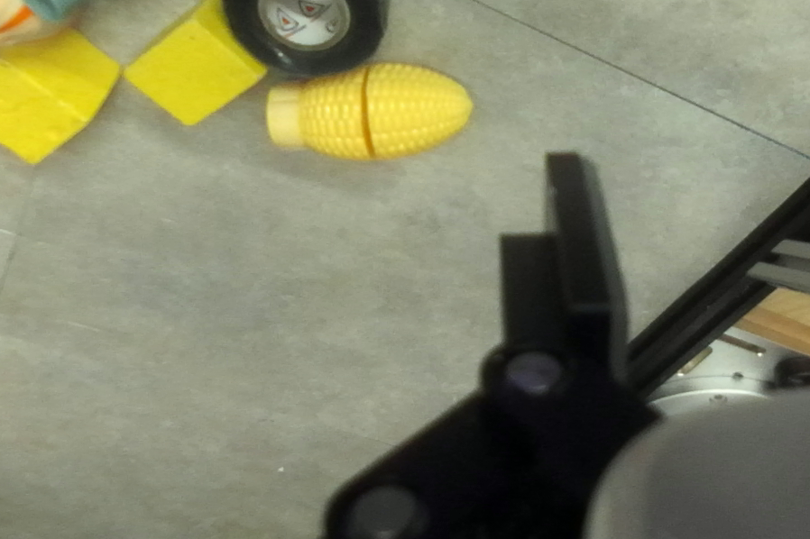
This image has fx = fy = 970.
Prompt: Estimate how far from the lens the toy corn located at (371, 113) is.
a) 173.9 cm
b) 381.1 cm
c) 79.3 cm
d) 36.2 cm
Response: d)

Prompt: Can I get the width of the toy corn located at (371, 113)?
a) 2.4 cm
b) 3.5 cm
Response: b)

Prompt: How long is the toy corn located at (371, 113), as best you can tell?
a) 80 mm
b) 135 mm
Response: a)

